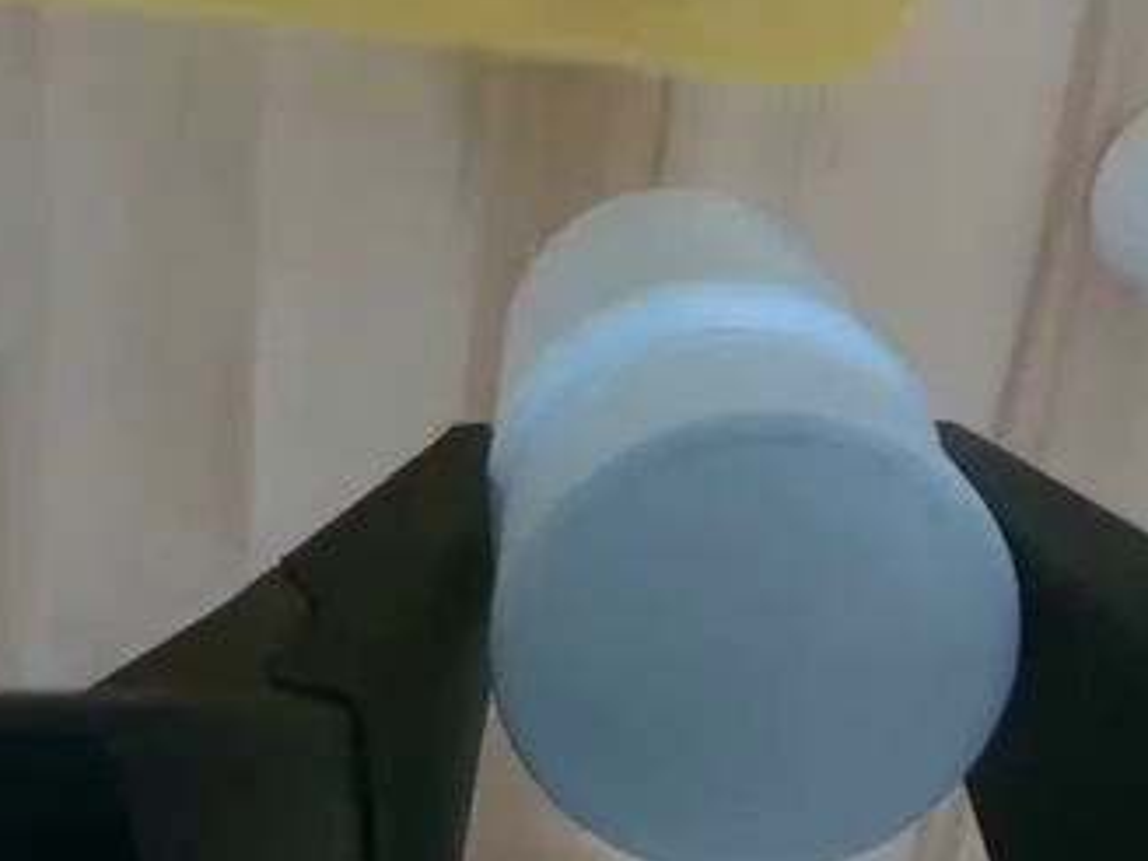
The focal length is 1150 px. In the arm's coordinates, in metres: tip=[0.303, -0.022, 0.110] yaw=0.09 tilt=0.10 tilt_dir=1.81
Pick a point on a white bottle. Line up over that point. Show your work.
White bottle: at (733, 530)
Where the gripper would land: (709, 469)
Gap right in the picture: about -0.001 m
Gap up in the picture: about 0.009 m (as if seen from straight overhead; perspective puts the point's pixel below the landing spot)
Picture right, in the arm's axes = (cos(yaw), sin(yaw)) = (cos(0.09), sin(0.09)) = (0.996, 0.090)
Picture up, in the arm's axes = (-sin(yaw), cos(yaw)) = (-0.090, 0.996)
Move = gap right * picture right + gap up * picture up = -0.001 * (0.996, 0.090) + 0.009 * (-0.090, 0.996) = (-0.002, 0.009) m
Goal = tip + move = (0.303, -0.022) + (-0.002, 0.009) = (0.301, -0.013) m
Length of the move = sqrt((-0.002)^2 + 0.009^2) = 0.009 m
Lined up to begin with (within 0.02 m)? 0.009 < 0.02, so yes
